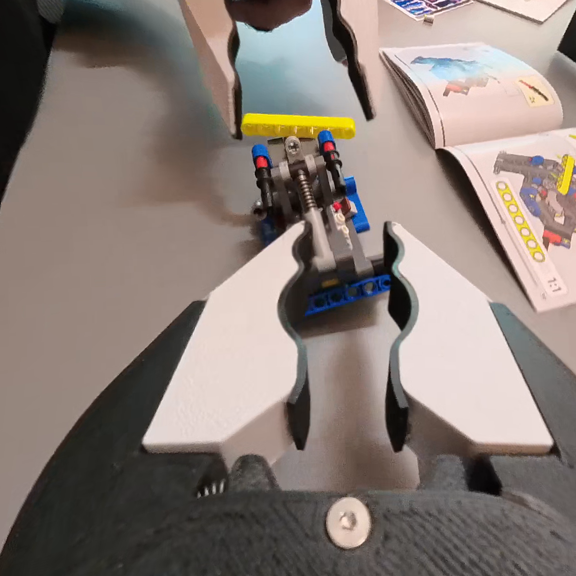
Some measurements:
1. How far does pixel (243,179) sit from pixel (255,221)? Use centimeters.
3.6 centimeters or so.
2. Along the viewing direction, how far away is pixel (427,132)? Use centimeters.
Approximately 25.1 centimeters.
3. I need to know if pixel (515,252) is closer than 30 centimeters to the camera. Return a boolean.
True
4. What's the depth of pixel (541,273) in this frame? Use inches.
Pixel (541,273) sits about 7.4 inches away.
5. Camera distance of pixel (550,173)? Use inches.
Maybe 8.2 inches.
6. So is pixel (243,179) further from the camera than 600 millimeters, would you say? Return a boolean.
False
